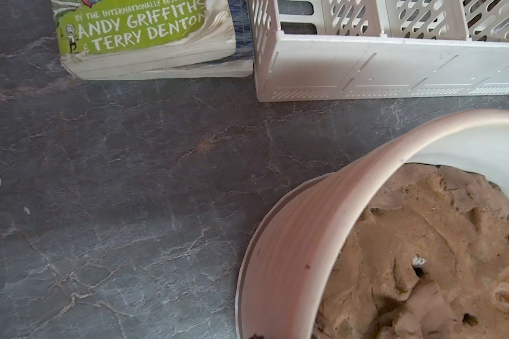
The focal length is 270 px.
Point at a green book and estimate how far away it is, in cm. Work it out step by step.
Pixel: (145, 16)
Edge pixels: (53, 16), (231, 16)
Span in the image = 231 - 53 = 178 px
True span: about 13.1 cm
Depth = focal length * true span / span in the image = 270 * 13.1 / 178 = 19.9 cm
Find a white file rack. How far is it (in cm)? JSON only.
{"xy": [401, 66], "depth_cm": 24.2}
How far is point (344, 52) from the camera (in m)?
0.21
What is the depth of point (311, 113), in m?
0.28
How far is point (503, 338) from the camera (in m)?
0.14
